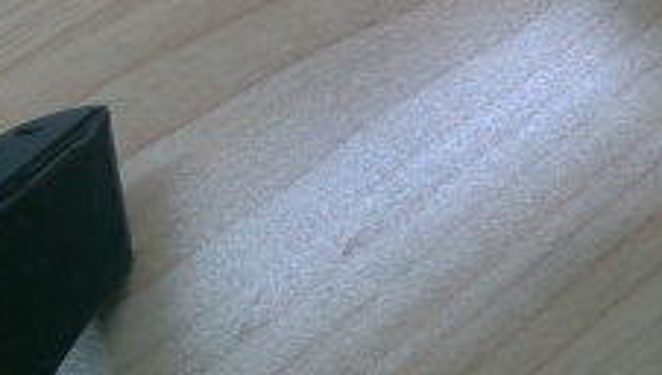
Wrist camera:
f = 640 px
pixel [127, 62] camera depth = 111 mm
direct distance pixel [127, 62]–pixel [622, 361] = 92 mm
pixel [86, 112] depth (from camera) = 84 mm
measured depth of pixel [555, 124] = 101 mm
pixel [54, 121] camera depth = 83 mm
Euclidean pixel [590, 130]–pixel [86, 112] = 75 mm
